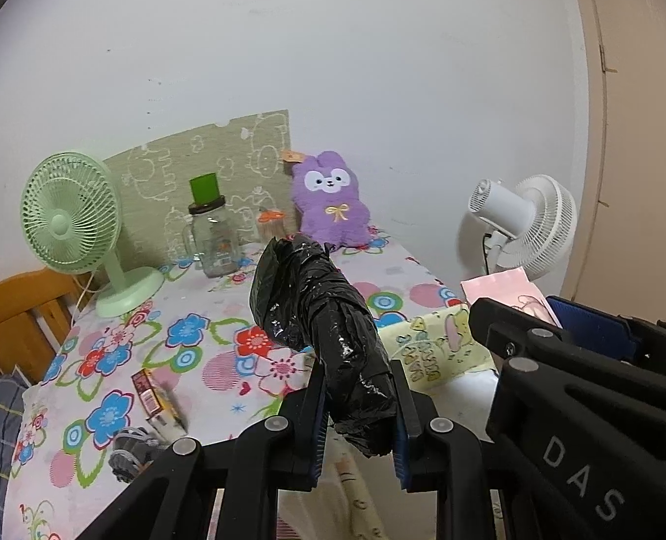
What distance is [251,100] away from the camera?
538 millimetres

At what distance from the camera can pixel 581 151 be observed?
75.4 centimetres

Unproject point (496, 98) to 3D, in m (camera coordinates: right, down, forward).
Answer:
(0.438, -0.485, 0.647)

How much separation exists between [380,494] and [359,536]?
10.3cm

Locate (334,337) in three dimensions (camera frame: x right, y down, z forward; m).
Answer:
(0.000, 0.021, 0.093)

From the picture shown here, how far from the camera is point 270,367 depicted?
325 millimetres

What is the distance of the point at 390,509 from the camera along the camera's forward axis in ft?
0.548

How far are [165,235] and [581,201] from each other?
1343 millimetres

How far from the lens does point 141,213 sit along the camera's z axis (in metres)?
0.570

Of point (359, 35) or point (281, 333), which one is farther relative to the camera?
point (359, 35)

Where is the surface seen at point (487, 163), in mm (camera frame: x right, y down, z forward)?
(427, -308, 733)

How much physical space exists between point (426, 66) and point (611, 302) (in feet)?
3.342

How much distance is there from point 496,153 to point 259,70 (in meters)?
0.654

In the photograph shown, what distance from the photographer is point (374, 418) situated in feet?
0.276

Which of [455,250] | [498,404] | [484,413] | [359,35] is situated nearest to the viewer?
[498,404]

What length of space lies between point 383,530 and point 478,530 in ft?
0.306

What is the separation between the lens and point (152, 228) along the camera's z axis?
592 millimetres

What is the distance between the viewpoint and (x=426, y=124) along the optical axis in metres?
0.649

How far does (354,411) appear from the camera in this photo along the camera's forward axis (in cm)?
8.5

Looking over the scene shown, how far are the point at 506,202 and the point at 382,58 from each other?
43.4 cm

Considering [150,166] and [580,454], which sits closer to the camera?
[580,454]

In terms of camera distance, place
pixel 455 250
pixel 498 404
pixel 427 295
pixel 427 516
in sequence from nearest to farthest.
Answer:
pixel 498 404 → pixel 427 516 → pixel 427 295 → pixel 455 250

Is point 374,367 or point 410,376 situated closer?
point 374,367
